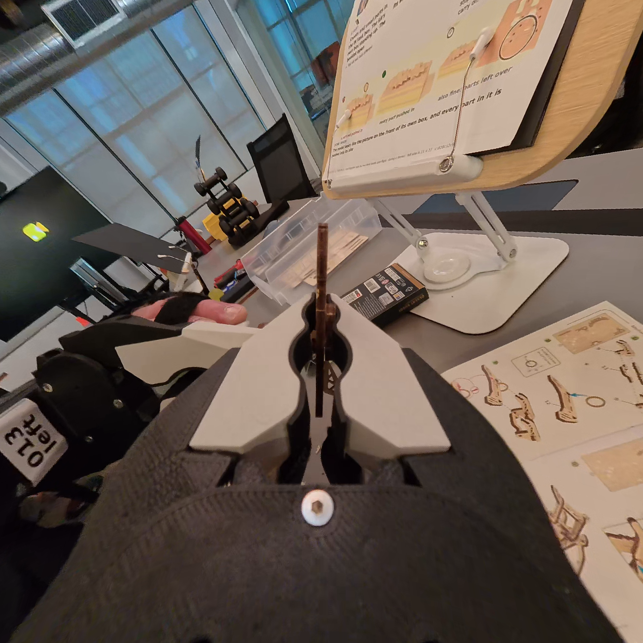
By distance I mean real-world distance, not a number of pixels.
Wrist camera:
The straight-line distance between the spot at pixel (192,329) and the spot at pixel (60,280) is 3994 mm.
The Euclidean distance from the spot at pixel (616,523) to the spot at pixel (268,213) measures 1294 mm.
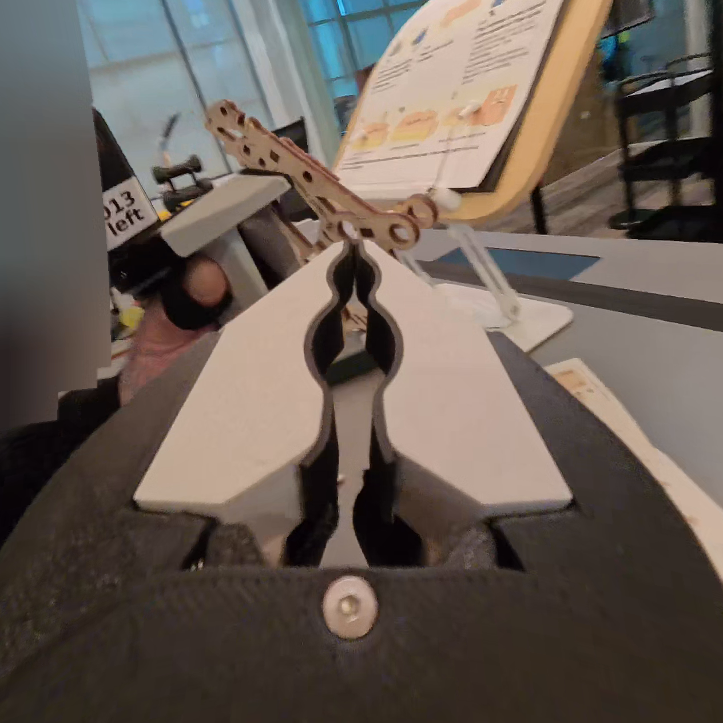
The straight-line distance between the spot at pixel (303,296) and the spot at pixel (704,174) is 2148 mm.
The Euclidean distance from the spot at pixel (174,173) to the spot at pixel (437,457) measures 1490 mm.
